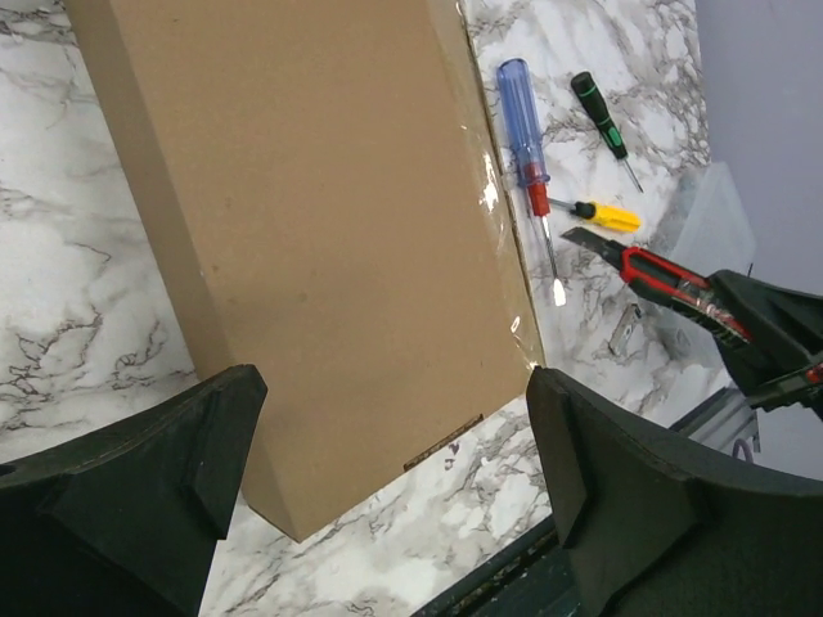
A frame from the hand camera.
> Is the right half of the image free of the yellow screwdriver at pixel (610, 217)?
No.
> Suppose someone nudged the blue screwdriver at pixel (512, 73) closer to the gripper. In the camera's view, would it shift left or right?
Left.
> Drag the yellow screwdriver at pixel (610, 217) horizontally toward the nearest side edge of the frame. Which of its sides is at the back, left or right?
Left.
